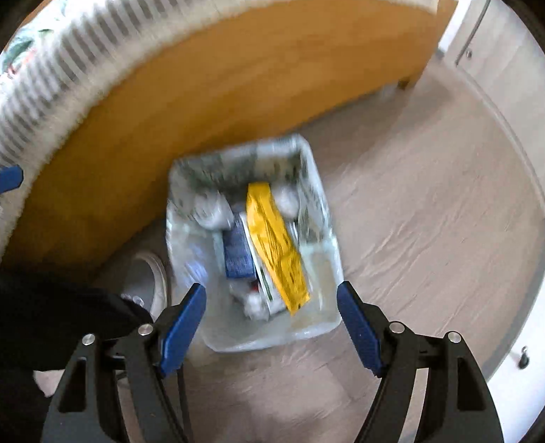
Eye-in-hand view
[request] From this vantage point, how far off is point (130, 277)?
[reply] 41.2 centimeters
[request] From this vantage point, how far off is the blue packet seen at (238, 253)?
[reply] 36.5 centimeters
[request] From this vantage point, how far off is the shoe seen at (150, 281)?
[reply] 40.3 centimeters
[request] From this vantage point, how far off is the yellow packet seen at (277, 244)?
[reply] 34.7 centimeters
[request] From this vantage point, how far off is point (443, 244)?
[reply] 41.0 centimeters
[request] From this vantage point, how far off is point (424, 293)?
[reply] 39.2 centimeters
